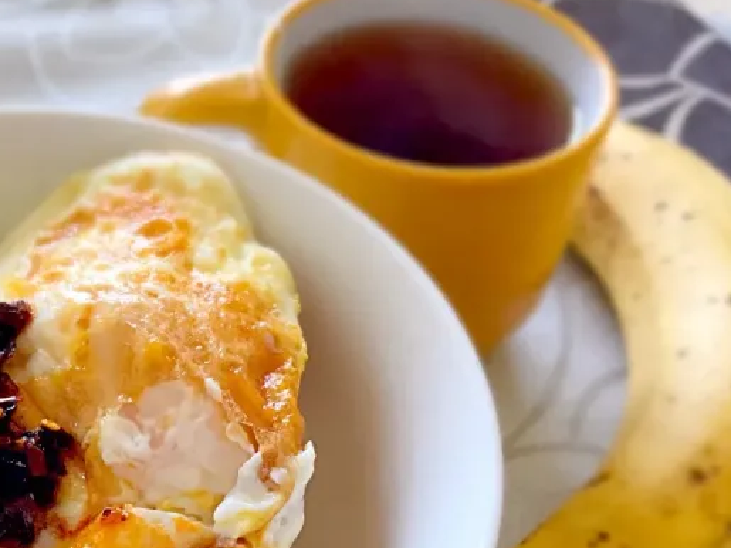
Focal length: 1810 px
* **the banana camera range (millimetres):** 385
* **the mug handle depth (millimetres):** 403
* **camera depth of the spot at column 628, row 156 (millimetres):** 444
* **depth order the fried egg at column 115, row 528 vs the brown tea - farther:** brown tea
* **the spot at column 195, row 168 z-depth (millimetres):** 376
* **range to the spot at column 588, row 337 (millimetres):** 429
